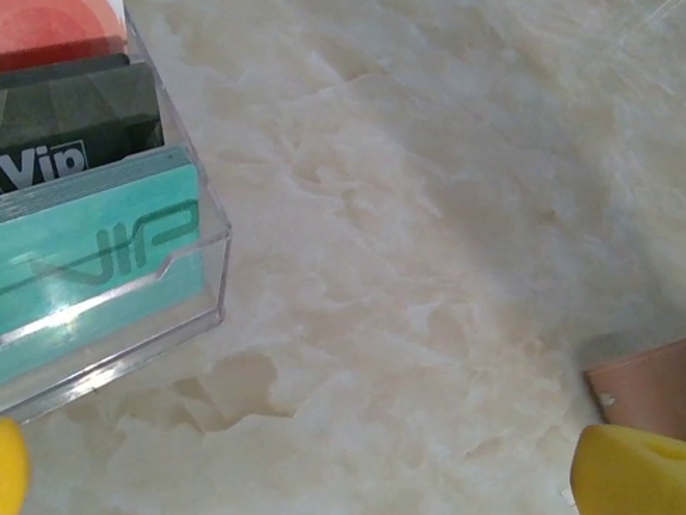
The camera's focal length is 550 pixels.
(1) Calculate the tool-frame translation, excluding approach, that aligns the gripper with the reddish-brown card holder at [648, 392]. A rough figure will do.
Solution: 0.17 meters to the right, 0.11 meters down
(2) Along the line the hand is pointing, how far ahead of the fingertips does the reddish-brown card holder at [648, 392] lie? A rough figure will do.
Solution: 0.14 meters
